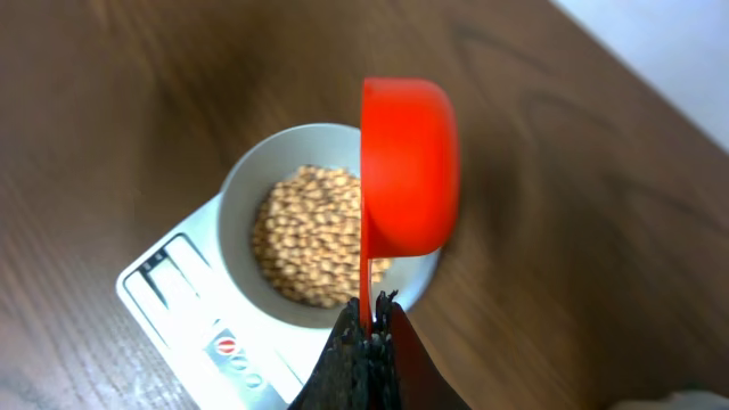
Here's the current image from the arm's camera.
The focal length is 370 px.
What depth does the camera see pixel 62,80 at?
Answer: Estimated at 312 mm.
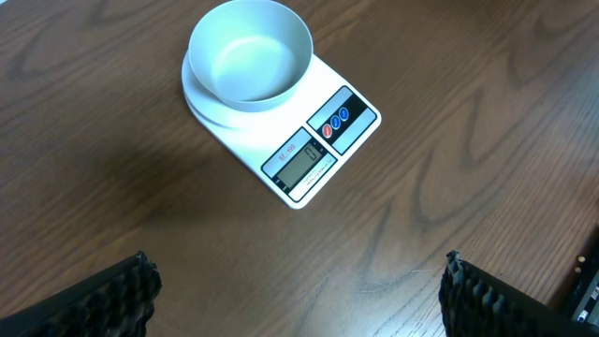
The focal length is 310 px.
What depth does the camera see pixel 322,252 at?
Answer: Estimated at 325 mm.
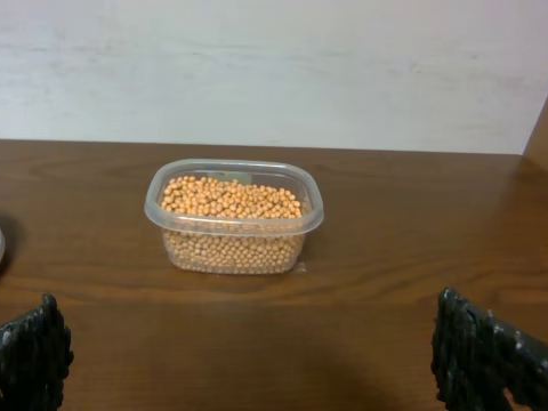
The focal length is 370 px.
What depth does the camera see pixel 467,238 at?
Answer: Estimated at 453 mm.
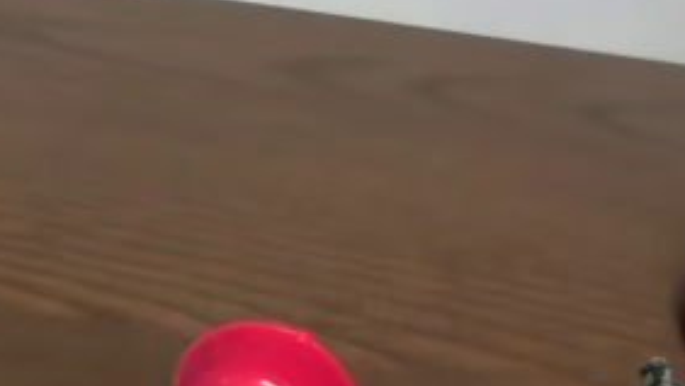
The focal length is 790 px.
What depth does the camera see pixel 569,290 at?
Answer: Estimated at 386 mm.
